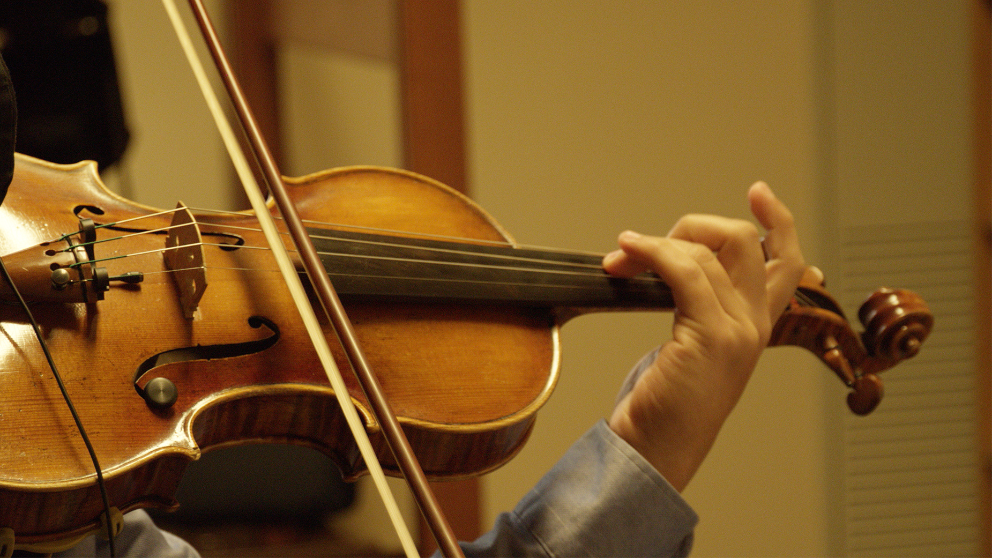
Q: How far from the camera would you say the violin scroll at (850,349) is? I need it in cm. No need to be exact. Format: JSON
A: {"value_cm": 59}
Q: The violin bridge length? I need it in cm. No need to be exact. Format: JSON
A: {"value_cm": 4}
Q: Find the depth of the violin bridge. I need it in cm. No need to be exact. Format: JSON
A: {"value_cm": 43}
